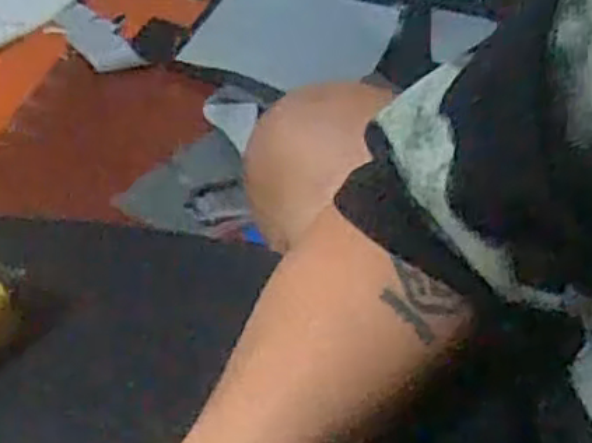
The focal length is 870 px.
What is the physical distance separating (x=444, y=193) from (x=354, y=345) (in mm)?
76

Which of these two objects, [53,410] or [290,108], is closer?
[53,410]

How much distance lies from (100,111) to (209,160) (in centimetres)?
17.6

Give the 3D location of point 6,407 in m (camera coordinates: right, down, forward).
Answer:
(-0.146, 0.094, 0.426)

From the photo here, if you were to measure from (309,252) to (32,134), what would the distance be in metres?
0.713

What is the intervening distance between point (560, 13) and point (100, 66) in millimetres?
882

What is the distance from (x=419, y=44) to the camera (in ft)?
4.317

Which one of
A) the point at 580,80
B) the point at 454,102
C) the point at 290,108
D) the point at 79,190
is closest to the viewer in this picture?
the point at 580,80

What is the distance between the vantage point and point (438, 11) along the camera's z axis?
129.9cm

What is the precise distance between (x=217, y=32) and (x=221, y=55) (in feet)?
0.104

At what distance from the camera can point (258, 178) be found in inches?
24.25

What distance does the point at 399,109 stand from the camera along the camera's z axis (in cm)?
41.5

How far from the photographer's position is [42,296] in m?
0.445

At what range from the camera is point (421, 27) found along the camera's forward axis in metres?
1.304

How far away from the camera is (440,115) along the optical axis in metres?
0.398

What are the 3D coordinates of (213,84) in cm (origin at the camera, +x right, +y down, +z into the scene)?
(-11.0, -18.0, 113.5)

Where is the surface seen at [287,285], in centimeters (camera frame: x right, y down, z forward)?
(-0.5, 3.0, 40.6)

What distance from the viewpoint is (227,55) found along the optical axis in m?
1.228

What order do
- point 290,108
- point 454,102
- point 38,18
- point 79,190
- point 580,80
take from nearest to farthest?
1. point 580,80
2. point 454,102
3. point 290,108
4. point 79,190
5. point 38,18

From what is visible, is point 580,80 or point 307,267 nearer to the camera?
point 580,80

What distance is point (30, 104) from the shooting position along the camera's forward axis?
41.35 inches

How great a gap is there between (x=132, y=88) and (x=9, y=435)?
758 mm

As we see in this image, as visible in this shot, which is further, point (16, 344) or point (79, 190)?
point (79, 190)
